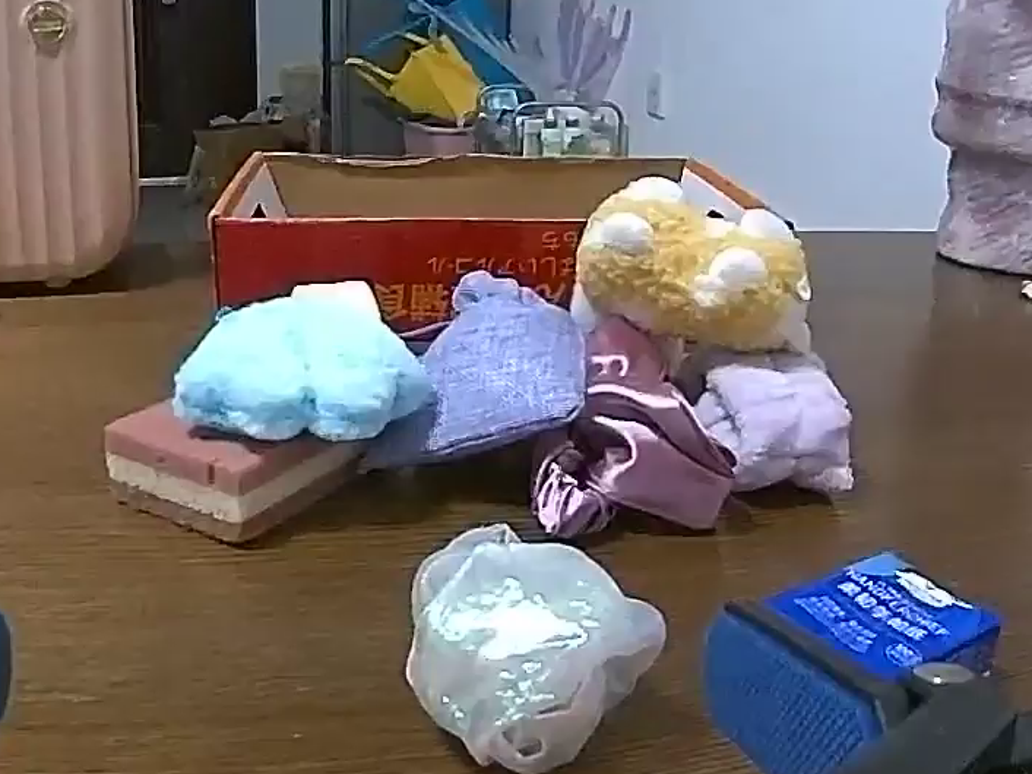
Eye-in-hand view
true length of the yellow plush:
9.9 centimeters
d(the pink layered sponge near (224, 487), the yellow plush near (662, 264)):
20.2 centimeters
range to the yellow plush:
44.5 centimeters
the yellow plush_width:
5.8 centimeters
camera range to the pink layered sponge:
38.7 centimeters
